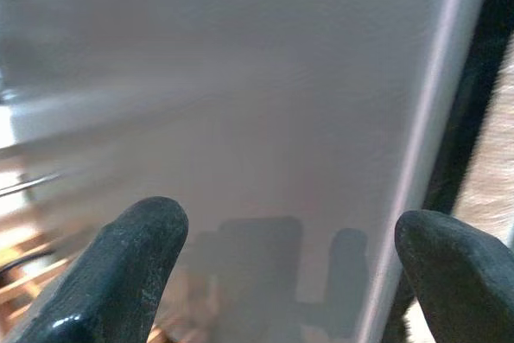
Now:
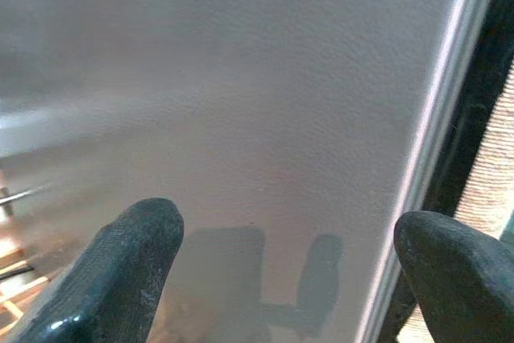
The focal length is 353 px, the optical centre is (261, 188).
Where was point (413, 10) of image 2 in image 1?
out of view
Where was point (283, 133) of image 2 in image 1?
[288, 116]
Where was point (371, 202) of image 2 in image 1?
[378, 186]
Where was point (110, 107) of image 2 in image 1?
[118, 93]
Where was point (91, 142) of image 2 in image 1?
[102, 129]
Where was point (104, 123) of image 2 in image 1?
[113, 109]
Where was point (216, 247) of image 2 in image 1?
[224, 232]
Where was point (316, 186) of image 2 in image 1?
[321, 169]
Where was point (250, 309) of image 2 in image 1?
[259, 293]
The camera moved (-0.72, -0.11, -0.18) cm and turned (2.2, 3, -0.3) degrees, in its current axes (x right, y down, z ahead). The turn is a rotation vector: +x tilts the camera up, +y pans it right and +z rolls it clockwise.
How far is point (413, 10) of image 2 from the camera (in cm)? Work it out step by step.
In image 1: out of view, so can't triangulate
Depth ≈ 13.0 cm
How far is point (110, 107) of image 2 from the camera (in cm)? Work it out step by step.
In image 1: (118, 93)
Lens distortion: small
With the camera's turn undone = (118, 93) rotated by (-2.2, -3, 0.3) degrees = (98, 105)
Parallax in x = 98 - 110 = -12 px
Pixels from centre = 98 - 261 = -163 px
Depth = (focal length · move right - pixels from centre · move ahead) / parallax = (353 · (-0.72) - (-163) · (-0.18)) / (-12) = (-254.16 - 29.34) / (-12) = -283.5 / (-12) = 23.6 cm
